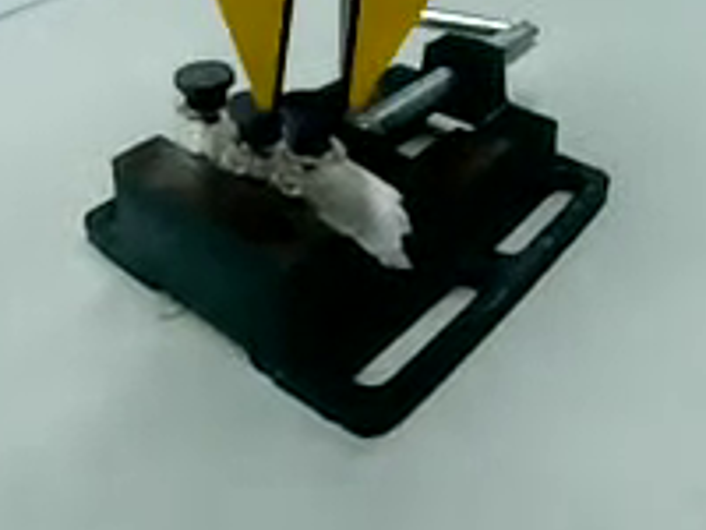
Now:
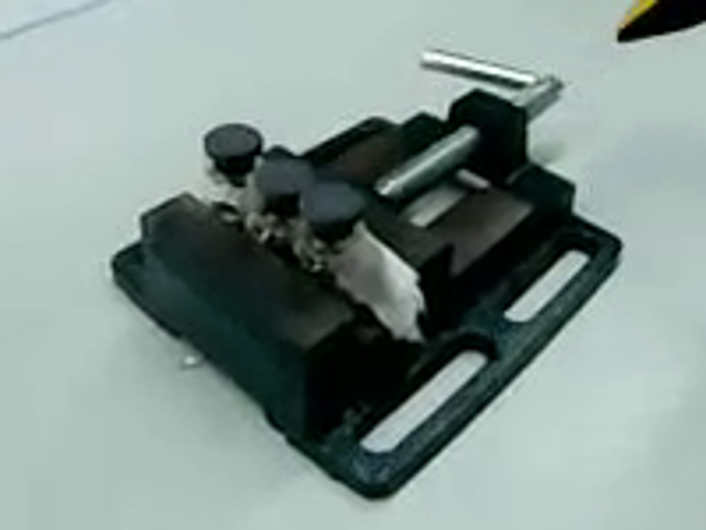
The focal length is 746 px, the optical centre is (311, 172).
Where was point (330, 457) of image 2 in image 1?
[320, 396]
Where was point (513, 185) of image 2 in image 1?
[492, 124]
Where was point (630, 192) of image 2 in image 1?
[613, 132]
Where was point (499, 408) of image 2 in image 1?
[495, 340]
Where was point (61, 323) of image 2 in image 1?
[35, 284]
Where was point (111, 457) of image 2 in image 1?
[89, 411]
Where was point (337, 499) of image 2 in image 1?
[331, 440]
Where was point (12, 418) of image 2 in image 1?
out of view
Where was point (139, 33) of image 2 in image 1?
[109, 17]
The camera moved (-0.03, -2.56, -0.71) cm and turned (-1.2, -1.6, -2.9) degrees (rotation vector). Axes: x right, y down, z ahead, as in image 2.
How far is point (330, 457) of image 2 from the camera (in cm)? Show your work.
In image 1: (320, 396)
Lens distortion: too large to triangulate
Depth ~ 20.5 cm
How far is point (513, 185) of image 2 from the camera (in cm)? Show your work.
In image 1: (492, 124)
Lens distortion: small
With the camera's turn undone = (492, 124) rotated by (1.2, 1.6, 2.9) degrees = (517, 118)
Shift in y = 118 - 185 = -67 px
Pixels from centre = 118 - 172 = -54 px
Depth = (focal length * move down - pixels from centre * move ahead) / shift = (746 * (-2.56) - (-54) * (-0.71)) / (-67) = (-1909.76 - 38.34) / (-67) = -1948.1 / (-67) = 29.1 cm
